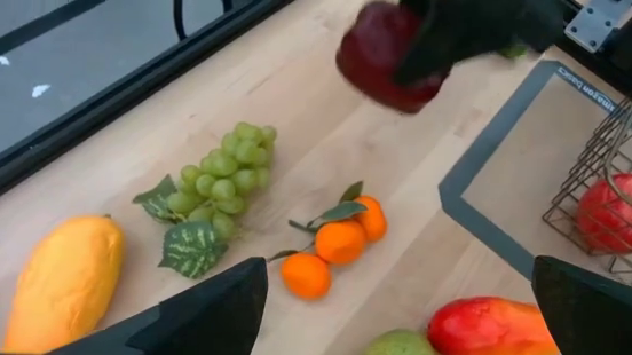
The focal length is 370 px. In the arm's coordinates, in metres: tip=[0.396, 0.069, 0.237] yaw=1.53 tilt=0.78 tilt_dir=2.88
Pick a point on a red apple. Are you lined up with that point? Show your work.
Red apple: at (617, 229)
Where the gripper would land if it went straight down: (319, 337)
Error right in the picture: about 0.269 m
Error up in the picture: about 0.096 m
Picture right, in the arm's axes = (cos(yaw), sin(yaw)) = (cos(1.53), sin(1.53)) = (0.041, 0.999)
Picture up, in the arm's axes = (-sin(yaw), cos(yaw)) = (-0.999, 0.041)
Move = error right * picture right + error up * picture up = 0.269 * (0.041, 0.999) + 0.096 * (-0.999, 0.041) = (-0.085, 0.273) m
Target = tip + move = (0.396, 0.069) + (-0.085, 0.273) = (0.311, 0.342) m
Distance to move = sqrt((-0.085)^2 + 0.273^2) = 0.286 m
Lined up (within 0.02 m)? 0.286 >= 0.02, so no
